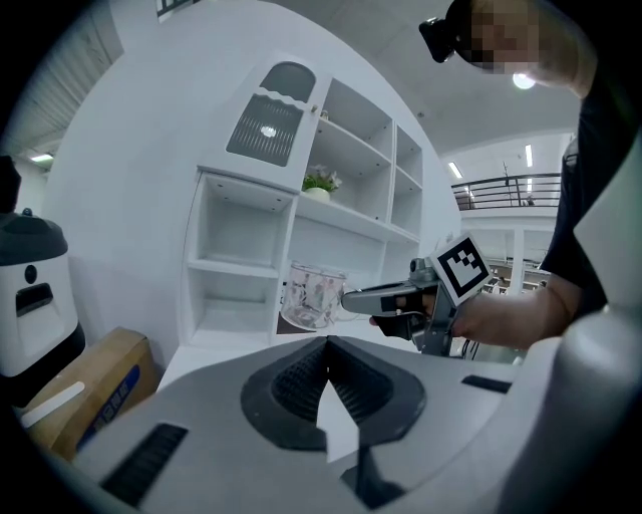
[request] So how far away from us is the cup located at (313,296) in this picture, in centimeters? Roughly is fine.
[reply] 19 centimeters.
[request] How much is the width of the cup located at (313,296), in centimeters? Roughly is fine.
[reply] The cup located at (313,296): about 8 centimeters.
